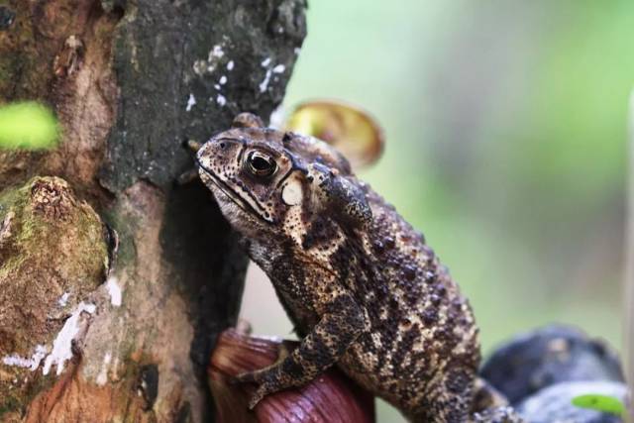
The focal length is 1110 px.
| the dark round object at <549, 362> distance to camera | 377 mm |
| depth of the green leaf at <600, 403> | 289 mm |
| the curled leaf at <340, 129> camera range | 305 mm |
